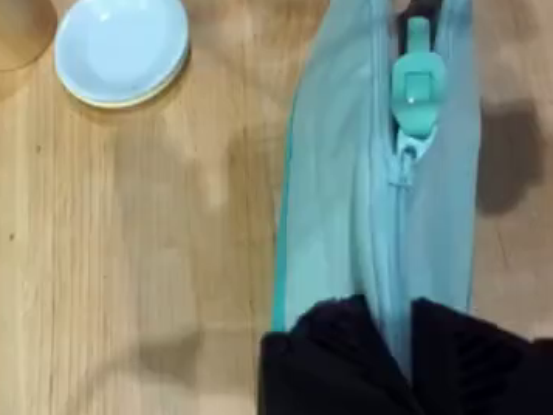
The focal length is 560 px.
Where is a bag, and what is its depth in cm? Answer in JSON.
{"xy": [377, 203], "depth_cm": 18.5}
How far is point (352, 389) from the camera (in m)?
0.14
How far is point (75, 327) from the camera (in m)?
0.29
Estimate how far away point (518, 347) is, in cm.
15.9
